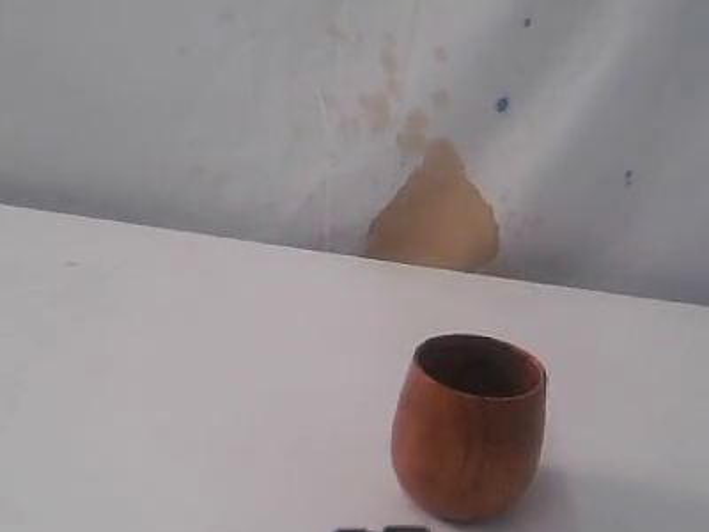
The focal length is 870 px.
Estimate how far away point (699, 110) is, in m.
0.695
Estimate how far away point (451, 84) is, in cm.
70.4
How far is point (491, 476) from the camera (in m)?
0.413
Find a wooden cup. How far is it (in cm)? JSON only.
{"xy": [468, 426], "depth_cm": 40.0}
